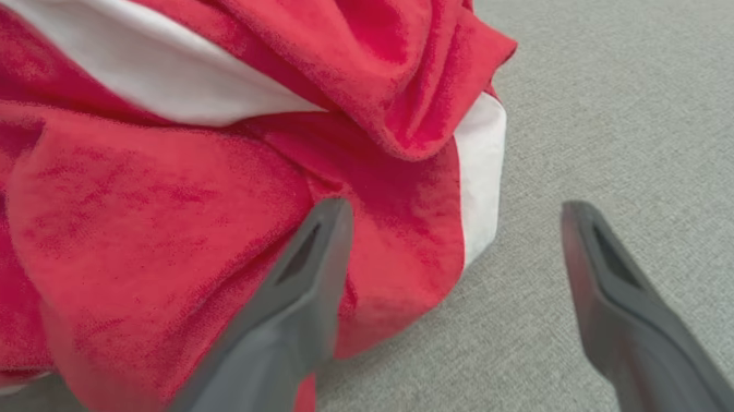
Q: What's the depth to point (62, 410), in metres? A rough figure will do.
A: Somewhere near 0.17 m.
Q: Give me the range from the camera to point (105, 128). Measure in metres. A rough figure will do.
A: Its depth is about 0.12 m.
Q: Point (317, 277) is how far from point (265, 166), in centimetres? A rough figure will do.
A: Somewhere around 6 cm.
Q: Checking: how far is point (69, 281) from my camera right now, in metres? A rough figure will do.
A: Depth: 0.11 m.
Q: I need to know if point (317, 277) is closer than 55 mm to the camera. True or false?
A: false
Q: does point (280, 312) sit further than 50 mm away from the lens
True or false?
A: true
